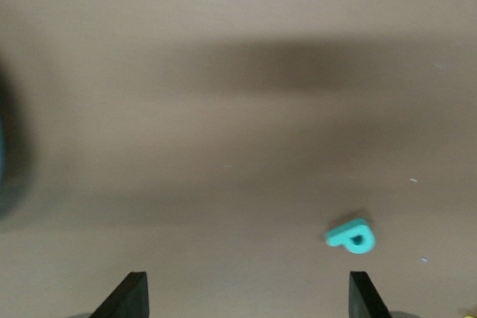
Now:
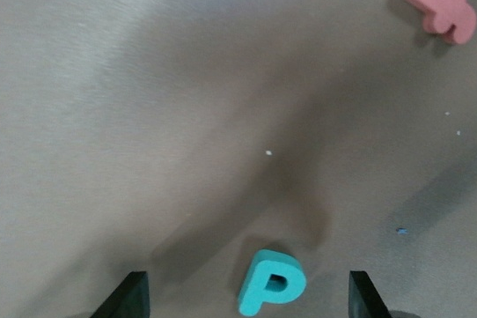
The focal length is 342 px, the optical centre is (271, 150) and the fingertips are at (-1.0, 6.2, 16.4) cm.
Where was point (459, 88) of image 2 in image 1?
out of view
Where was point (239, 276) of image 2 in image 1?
[338, 222]
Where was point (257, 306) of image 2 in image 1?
[337, 243]
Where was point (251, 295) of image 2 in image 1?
[341, 236]
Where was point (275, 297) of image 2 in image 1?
[349, 245]
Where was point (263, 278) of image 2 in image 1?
[355, 233]
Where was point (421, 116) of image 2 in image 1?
out of view
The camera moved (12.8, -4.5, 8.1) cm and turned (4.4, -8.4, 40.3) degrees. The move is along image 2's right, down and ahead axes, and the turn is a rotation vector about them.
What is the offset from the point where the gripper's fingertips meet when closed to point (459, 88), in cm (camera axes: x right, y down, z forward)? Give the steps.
In image 1: out of view, so can't triangulate
Depth ≈ 14.5 cm
Right of the camera = (x - centre x) · depth / focal length = (459 - 271) · 14.5 / 342 = 8.0 cm
Down from the camera = (y - centre y) · depth / focal length = (88 - 150) · 14.5 / 342 = -2.6 cm
Offset = (right, down, depth) - fingertips = (8.0, -2.6, 14.5) - (-1.0, 6.2, 16.4) = (9.0, -8.8, -1.9) cm
If I closed now, would that point be between the fingertips? no
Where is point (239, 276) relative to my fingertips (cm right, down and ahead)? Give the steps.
In image 1: (338, 222)
Lens distortion: small
Corrected for the turn = (338, 222) rotated by (-4.4, 8.4, -40.3) degrees = (432, 170)
Shift in x = 432 - 239 = 193 px
Pixels from centre = 432 - 271 = 161 px
Depth = (focal length · move right - pixels from centre · move ahead) / shift = (342 · 12.8 - 161 · 8.1) / 193 = (4377.6 - 1304.1) / 193 = 3073.5 / 193 = 15.9 cm
Right of the camera = (x - centre x) · depth / focal length = (239 - 271) · 15.9 / 342 = -1.5 cm
Down from the camera = (y - centre y) · depth / focal length = (276 - 150) · 15.9 / 342 = 5.9 cm
Offset = (right, down, depth) - fingertips = (-1.5, 5.9, 15.9) - (-1.0, 6.2, 16.4) = (-0.5, -0.3, -0.5) cm
If I closed now, would that point be between the fingertips? yes
